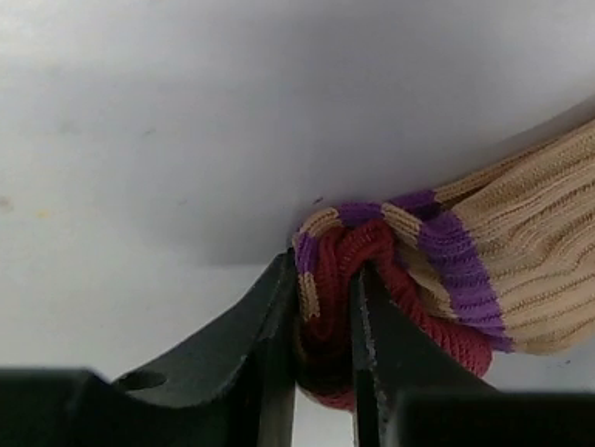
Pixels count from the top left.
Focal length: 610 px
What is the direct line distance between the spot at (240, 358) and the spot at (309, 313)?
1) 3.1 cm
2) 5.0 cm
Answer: 2)
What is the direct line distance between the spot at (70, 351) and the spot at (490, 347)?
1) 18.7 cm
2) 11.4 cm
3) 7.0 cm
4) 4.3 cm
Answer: 2)
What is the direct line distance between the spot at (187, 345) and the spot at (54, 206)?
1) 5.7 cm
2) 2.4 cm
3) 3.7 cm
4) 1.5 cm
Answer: 1)
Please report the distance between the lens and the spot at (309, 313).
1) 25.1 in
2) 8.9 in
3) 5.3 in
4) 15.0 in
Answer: 3)
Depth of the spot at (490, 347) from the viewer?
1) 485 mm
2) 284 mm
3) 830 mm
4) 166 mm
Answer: 4)
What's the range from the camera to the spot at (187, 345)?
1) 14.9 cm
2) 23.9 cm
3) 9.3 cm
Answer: 3)
